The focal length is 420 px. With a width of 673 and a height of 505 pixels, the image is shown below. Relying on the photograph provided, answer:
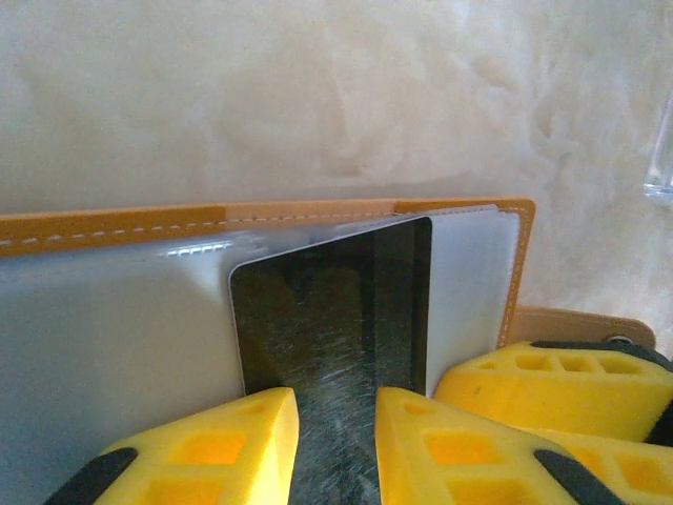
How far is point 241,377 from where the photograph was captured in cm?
8.3

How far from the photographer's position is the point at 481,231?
0.380 feet

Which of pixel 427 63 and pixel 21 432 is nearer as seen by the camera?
pixel 21 432

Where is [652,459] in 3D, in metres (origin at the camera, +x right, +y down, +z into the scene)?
(0.066, 0.042, 0.084)

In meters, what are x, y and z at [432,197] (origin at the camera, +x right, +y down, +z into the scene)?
(0.029, -0.016, 0.115)

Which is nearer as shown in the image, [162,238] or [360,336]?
[162,238]

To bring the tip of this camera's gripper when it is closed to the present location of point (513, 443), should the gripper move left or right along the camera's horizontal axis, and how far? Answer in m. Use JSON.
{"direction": "right", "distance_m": 0.029}

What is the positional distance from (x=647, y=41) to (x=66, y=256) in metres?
0.223

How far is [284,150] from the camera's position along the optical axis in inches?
3.37

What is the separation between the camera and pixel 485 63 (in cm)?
11.6

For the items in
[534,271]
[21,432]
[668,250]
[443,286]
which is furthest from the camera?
[668,250]

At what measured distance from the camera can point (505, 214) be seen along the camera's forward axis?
0.122 metres

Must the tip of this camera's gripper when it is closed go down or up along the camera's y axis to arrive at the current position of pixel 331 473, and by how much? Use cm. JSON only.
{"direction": "down", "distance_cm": 2.0}

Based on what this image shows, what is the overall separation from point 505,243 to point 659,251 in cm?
18.7

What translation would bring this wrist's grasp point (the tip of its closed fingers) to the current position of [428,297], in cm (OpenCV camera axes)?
(2.5, -2.3, 1.5)

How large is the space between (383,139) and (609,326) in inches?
4.17

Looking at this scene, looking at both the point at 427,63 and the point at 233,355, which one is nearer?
the point at 233,355

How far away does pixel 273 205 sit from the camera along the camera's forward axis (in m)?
0.086

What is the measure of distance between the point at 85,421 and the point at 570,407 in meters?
0.119

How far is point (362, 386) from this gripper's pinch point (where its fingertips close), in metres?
0.012

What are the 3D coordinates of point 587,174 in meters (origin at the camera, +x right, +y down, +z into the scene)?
(0.105, -0.033, 0.167)

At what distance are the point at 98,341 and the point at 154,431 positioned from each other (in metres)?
0.018

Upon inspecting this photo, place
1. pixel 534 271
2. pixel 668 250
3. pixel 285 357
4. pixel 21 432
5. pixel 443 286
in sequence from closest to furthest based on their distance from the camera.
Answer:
pixel 21 432 < pixel 285 357 < pixel 443 286 < pixel 534 271 < pixel 668 250

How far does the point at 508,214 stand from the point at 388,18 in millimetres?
65

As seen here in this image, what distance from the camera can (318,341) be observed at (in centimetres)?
9.2

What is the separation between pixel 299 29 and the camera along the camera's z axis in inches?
3.21

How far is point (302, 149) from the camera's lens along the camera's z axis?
0.289 feet
